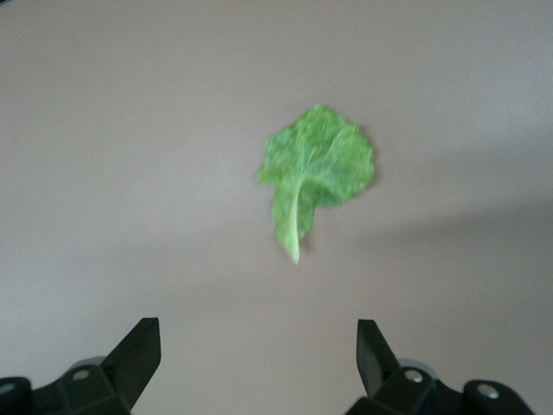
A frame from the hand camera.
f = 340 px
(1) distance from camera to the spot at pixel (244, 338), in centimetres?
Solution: It's 44.2 centimetres away.
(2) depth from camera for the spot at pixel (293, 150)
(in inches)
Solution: The depth is 15.2 inches.
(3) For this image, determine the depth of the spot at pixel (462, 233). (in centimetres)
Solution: I'd say 36.2 centimetres.
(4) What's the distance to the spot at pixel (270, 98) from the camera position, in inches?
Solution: That's 15.4 inches.
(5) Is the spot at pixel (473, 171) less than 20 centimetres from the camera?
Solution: no
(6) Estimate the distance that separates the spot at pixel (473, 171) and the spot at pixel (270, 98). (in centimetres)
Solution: I'd say 23.7 centimetres.
